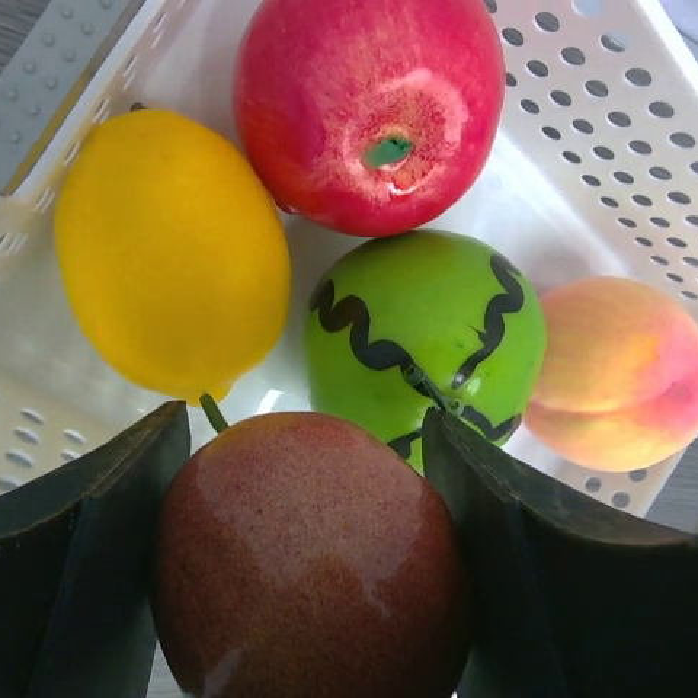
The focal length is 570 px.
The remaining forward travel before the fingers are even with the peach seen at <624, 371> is 1.8 in.
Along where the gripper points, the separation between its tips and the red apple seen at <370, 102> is 2.2 in.
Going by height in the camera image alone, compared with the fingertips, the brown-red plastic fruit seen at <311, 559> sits lower.
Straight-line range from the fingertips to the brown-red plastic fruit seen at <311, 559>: 2.4 in.
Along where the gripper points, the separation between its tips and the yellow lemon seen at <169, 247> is 1.1 in.
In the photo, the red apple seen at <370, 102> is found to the right of the gripper.
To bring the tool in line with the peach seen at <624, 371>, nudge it right.
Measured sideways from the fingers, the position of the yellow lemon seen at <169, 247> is 1.3 in left.
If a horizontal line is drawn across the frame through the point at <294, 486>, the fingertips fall above it.
